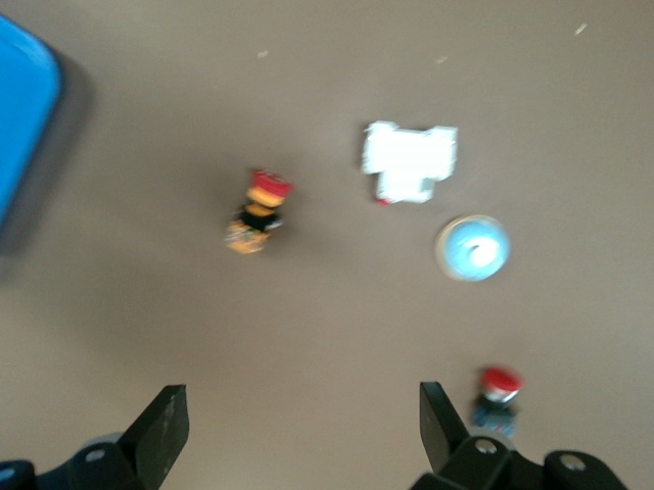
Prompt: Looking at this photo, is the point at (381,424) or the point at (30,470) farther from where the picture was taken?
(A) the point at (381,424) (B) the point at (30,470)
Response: (A) the point at (381,424)

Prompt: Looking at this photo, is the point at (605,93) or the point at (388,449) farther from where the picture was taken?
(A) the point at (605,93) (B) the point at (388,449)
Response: (B) the point at (388,449)

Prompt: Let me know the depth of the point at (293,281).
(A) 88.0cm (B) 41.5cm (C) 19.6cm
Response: (B) 41.5cm

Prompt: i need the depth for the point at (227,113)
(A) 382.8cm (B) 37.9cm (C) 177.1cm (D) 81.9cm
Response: (B) 37.9cm

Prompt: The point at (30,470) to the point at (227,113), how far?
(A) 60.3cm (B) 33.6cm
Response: (B) 33.6cm

